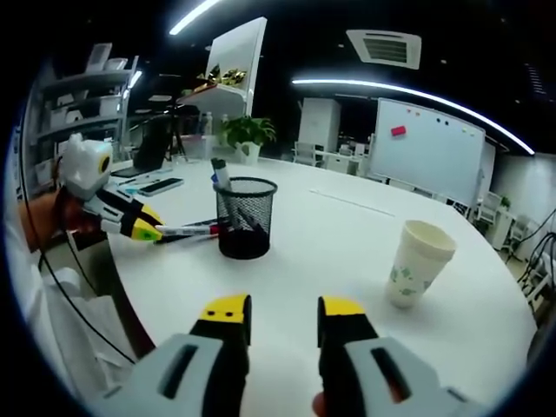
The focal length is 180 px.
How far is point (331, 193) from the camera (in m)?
0.631
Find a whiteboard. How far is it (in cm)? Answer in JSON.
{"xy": [435, 158], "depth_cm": 91.5}
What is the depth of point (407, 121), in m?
0.975
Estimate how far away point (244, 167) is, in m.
0.974
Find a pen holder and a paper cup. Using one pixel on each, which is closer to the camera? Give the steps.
Pen holder: at (244, 206), depth ~ 21.5 cm
Paper cup: at (426, 249), depth ~ 13.6 cm
Depths: 13.6 < 21.5
Answer: paper cup
